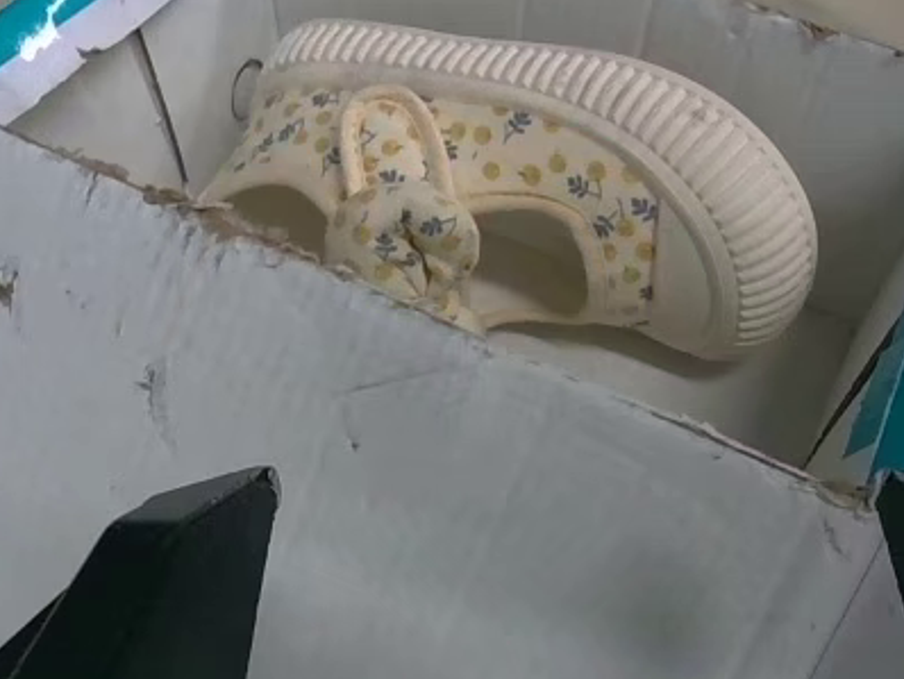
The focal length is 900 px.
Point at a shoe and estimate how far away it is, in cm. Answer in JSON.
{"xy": [398, 141], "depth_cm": 22.0}
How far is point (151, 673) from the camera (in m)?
0.07
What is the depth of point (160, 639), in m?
0.07
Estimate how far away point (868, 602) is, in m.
0.13
